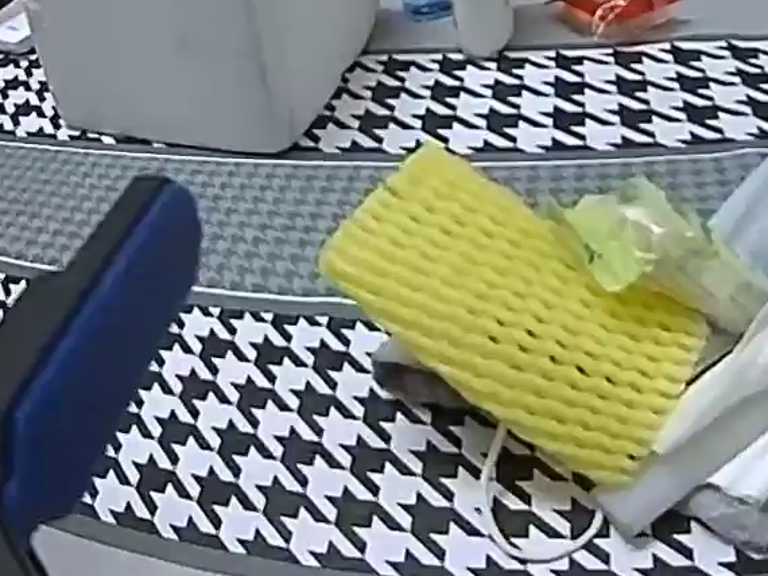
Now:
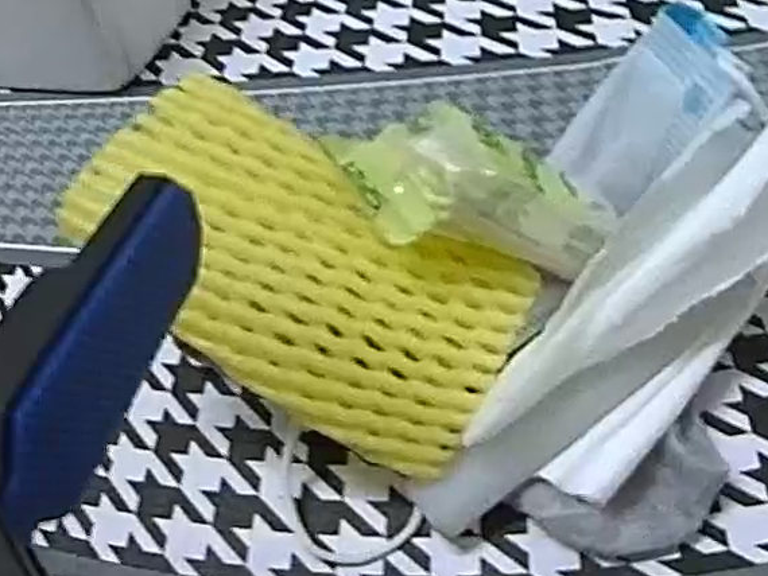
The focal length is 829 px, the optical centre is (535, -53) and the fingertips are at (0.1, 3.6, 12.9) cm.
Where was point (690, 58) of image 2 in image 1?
out of view
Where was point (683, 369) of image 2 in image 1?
out of view
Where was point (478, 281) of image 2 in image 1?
[662, 325]
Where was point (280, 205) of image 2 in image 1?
[508, 256]
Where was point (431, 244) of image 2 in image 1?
[631, 292]
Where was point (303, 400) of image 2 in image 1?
[527, 416]
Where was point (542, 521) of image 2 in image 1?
[707, 521]
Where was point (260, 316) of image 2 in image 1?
[495, 346]
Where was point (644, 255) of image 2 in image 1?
out of view
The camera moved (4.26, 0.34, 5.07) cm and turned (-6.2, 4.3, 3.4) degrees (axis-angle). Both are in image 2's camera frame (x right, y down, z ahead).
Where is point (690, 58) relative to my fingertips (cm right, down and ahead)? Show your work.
Same point in image 1: out of view, so can't triangulate
Estimated depth ≈ 22.2 cm
Right of the camera = (x − centre x) × depth ÷ focal length = (690 − 535) × 22.2 ÷ 829 = 4.2 cm
Down from the camera = (y − centre y) × depth ÷ focal length = (58 − (-53)) × 22.2 ÷ 829 = 3.0 cm
Offset = (right, down, depth) − fingertips = (4.2, 3.0, 22.2) − (0.1, 3.6, 12.9) = (4.1, -0.6, 9.3) cm
Would closing now pinch that exact spot? no
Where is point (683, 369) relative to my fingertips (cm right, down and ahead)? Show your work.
Same point in image 1: out of view, so can't triangulate
Estimated depth ≈ 19.0 cm
Right of the camera ≈ 3.8 cm
Down from the camera ≈ 10.8 cm
Offset = (right, down, depth) − fingertips = (3.8, 10.8, 19.0) − (0.1, 3.6, 12.9) = (3.7, 7.2, 6.1) cm
Would closing now pinch that exact spot? no
